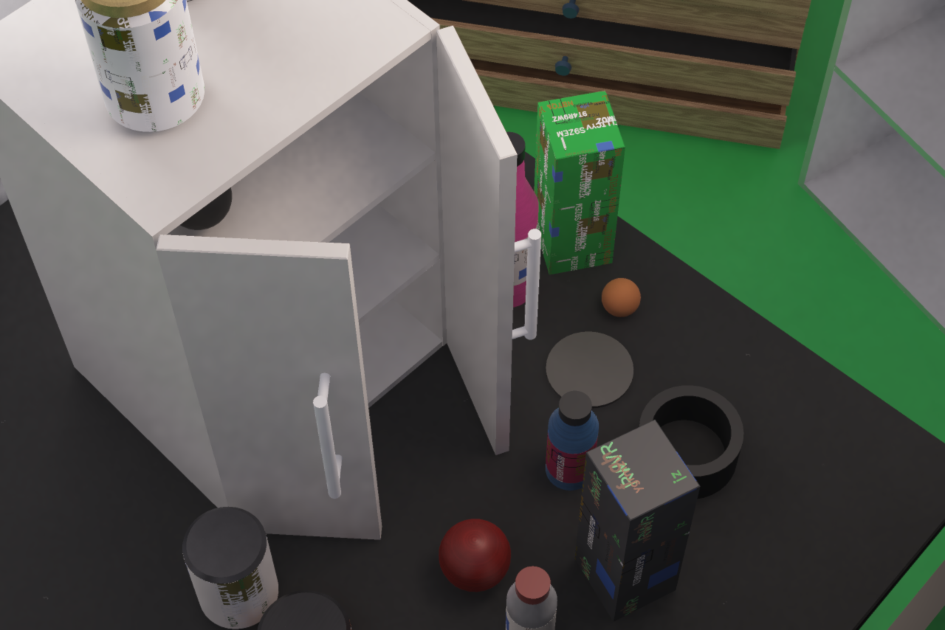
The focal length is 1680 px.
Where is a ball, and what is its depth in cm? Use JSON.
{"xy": [621, 297], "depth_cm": 170.2}
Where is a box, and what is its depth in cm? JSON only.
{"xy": [634, 518], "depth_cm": 137.5}
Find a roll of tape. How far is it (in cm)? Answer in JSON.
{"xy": [708, 415], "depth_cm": 164.5}
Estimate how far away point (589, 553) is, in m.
1.529
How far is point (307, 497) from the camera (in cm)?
152.8
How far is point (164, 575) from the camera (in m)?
1.578
